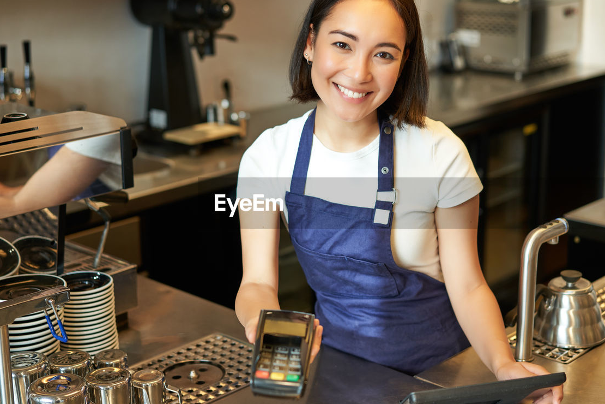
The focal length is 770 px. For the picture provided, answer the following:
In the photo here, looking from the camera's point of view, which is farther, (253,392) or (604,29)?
(604,29)

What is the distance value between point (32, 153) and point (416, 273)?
30.8 inches

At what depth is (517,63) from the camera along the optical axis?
406cm

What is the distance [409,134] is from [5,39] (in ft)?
5.76

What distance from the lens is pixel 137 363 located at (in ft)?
4.97

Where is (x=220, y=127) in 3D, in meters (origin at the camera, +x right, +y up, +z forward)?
(-0.32, 0.29, 3.03)

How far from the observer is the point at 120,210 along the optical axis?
2.39 meters

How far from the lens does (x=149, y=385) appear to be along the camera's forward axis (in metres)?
1.29

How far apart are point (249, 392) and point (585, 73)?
335 cm

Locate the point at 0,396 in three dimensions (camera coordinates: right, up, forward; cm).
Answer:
(-46, -30, 118)

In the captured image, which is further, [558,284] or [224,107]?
[224,107]

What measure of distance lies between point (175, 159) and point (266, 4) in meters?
1.06

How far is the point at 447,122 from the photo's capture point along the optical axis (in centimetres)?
326

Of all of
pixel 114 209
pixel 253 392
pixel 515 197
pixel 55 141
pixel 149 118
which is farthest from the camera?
pixel 515 197

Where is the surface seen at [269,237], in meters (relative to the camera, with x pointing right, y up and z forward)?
(-0.06, -0.07, 1.50)

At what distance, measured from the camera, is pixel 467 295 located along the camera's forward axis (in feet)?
4.86

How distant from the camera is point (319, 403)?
136cm

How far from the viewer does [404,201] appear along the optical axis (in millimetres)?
1550

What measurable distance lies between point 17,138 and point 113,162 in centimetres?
19

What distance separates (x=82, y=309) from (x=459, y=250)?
74 centimetres

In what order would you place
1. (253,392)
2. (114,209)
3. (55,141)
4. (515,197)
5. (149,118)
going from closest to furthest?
(253,392) → (55,141) → (114,209) → (149,118) → (515,197)

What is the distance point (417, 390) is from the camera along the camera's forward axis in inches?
54.7

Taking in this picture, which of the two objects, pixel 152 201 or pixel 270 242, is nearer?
pixel 270 242
